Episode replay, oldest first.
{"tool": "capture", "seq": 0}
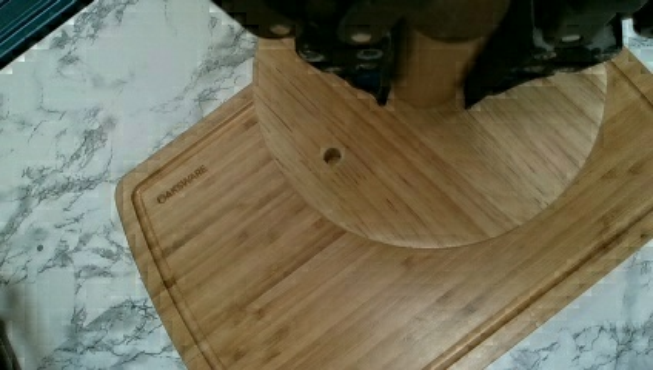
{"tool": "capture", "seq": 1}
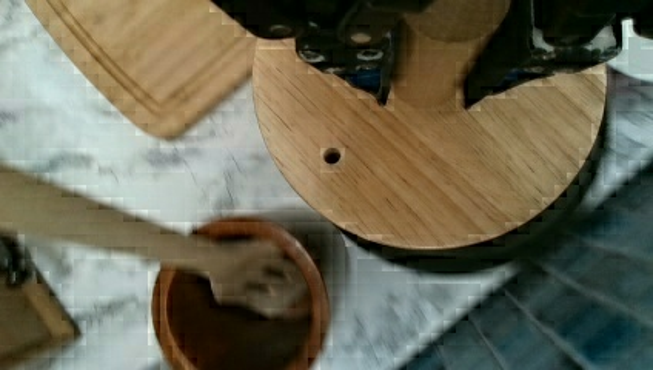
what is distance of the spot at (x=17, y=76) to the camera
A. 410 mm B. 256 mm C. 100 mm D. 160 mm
A

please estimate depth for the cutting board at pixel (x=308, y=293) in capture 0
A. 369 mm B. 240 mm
A

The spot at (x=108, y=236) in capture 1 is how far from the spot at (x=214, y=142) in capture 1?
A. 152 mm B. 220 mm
B

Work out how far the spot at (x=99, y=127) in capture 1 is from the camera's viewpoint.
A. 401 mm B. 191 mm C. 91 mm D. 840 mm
A

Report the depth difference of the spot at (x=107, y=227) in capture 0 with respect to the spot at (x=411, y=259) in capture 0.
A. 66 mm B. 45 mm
A

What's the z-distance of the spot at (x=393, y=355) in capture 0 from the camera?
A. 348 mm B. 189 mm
A

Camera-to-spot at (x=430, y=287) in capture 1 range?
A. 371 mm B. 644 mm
A

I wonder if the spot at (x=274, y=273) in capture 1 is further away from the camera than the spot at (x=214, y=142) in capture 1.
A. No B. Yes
A

